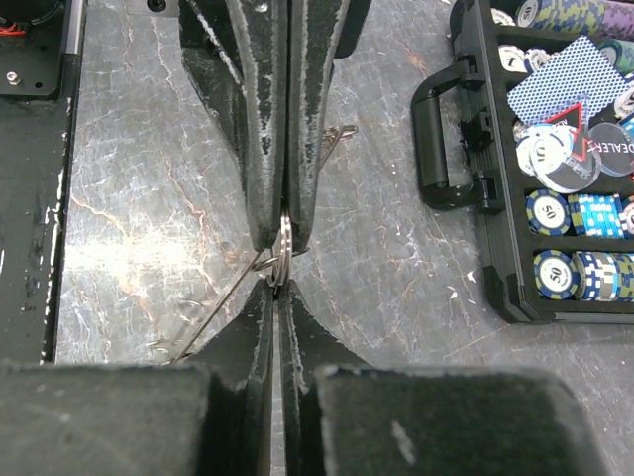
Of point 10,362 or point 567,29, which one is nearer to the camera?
point 10,362

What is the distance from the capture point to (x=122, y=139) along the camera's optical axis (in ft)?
1.21

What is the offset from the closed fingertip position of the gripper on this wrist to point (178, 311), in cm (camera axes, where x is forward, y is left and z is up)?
(18.7, 9.7, -4.2)

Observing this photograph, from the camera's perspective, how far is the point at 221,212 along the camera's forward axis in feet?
1.20

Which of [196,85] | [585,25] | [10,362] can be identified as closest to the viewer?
[196,85]

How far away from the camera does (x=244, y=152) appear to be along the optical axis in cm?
11.7

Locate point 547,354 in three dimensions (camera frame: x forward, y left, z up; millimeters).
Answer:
(391, -201, -102)

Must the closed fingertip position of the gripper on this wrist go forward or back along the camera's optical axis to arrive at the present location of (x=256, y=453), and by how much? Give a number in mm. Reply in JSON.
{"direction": "back", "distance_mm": 88}

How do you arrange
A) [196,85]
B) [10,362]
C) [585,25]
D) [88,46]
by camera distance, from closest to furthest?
1. [196,85]
2. [10,362]
3. [88,46]
4. [585,25]

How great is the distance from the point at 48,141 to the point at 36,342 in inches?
6.73

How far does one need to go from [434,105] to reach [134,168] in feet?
0.93

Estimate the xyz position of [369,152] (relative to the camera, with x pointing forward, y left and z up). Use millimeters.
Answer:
(414, -49, 82)

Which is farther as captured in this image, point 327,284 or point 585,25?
point 585,25

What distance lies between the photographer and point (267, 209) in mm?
99

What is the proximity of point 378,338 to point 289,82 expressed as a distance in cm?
29.9

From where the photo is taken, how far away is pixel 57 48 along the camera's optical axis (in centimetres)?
36.7

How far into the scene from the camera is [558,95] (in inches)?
15.65

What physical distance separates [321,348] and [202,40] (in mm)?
106

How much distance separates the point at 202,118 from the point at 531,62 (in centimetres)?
31.5

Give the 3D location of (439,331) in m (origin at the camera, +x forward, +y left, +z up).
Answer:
(0.377, -0.104, -0.080)

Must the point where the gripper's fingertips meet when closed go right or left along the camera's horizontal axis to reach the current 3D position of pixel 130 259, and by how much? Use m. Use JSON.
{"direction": "left", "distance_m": 0.139}

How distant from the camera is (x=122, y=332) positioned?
0.32 metres

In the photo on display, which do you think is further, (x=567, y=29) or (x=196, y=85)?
(x=567, y=29)

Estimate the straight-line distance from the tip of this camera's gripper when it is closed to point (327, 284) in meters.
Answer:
0.22

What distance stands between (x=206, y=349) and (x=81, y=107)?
0.37m

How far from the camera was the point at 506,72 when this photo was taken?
15.76 inches

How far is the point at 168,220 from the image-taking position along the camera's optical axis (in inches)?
13.99
